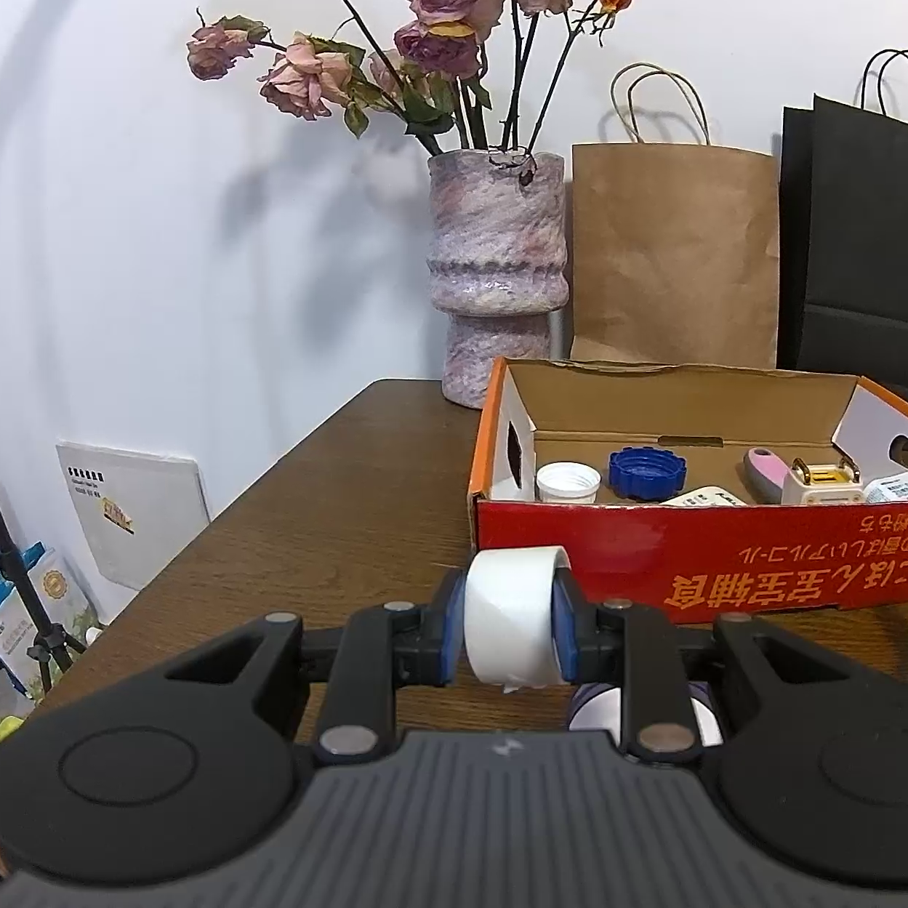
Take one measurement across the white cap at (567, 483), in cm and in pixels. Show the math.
Physical span ≈ 4.2 cm
Edges: (536, 483), (600, 483)
Span in pixels = 600 - 536 = 64 px
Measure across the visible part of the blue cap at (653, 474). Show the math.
Physical span ≈ 5.3 cm
Edges: (608, 474), (685, 474)
Span in pixels = 685 - 608 = 77 px
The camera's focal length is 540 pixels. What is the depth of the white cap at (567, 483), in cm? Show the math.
Depth = focal length × physical span / span in pixels = 540 × 4.2 / 64 = 35.4 cm
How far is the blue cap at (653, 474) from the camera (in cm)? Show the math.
Depth = focal length × physical span / span in pixels = 540 × 5.3 / 77 = 37.2 cm
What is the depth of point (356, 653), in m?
0.081
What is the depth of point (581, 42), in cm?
45.6
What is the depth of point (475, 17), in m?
0.304
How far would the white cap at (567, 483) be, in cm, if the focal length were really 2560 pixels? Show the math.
Depth = focal length × physical span / span in pixels = 2560 × 4.2 / 64 = 168.0 cm
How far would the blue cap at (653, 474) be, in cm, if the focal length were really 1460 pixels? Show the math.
Depth = focal length × physical span / span in pixels = 1460 × 5.3 / 77 = 100.5 cm
